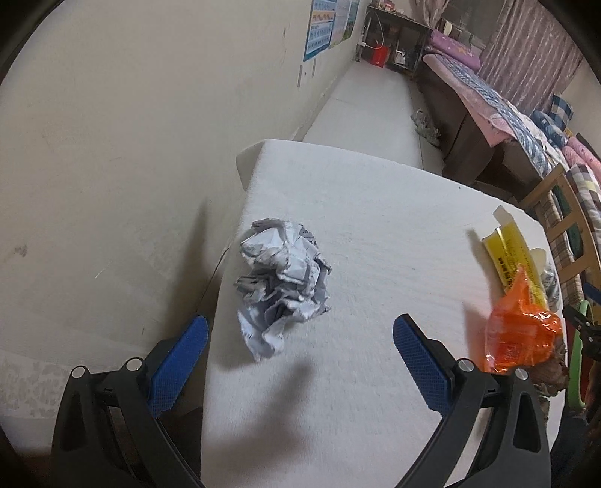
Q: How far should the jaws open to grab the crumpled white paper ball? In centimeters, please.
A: approx. 5.1 cm
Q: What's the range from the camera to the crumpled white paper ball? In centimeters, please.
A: approx. 10.9 cm
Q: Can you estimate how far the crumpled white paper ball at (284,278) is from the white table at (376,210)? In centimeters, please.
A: approx. 13.8 cm
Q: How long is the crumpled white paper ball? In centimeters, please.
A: approx. 7.8 cm
